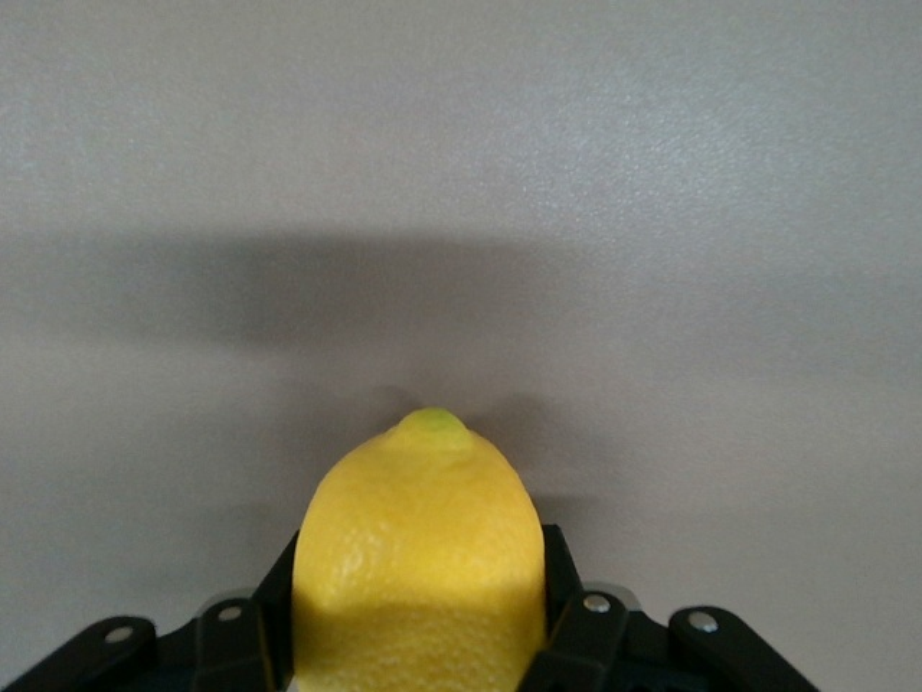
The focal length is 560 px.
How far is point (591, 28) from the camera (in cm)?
13.6
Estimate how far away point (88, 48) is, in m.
0.141
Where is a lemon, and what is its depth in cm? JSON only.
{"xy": [418, 590], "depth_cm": 11.0}
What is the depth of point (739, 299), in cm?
14.9
